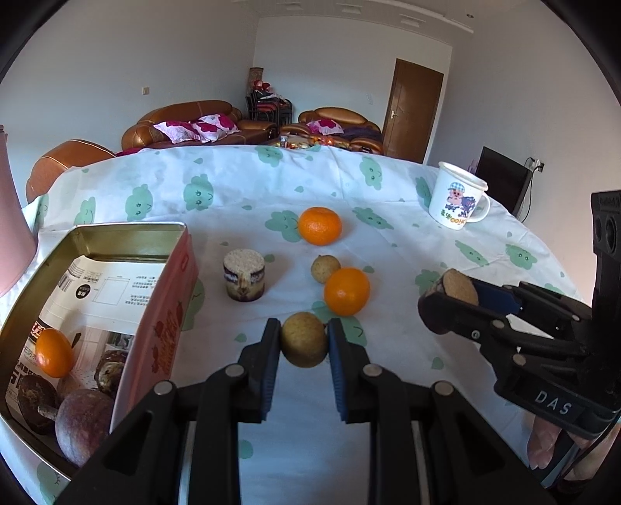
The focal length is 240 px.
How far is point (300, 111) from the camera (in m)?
3.593
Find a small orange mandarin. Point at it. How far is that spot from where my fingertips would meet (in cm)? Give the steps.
Where the fingertips would meet: pixel (303, 327), depth ≈ 13.1 cm
Small orange mandarin: pixel (320, 227), depth ≈ 23.8 cm
Ahead = object depth − fingertip depth = 23.8 − 13.1 = 10.7 cm
Right of the fingertips ≈ 1.7 cm
Down from the fingertips ≈ -7.4 cm
Straight-line distance = √(ahead² + right² + down²) = √(10.7² + 1.7² + (-7.4)²) = 13.1 cm
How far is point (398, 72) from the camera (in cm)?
278.8
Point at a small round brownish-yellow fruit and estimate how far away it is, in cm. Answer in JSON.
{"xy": [302, 335], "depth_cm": 10.2}
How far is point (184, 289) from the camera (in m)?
0.164
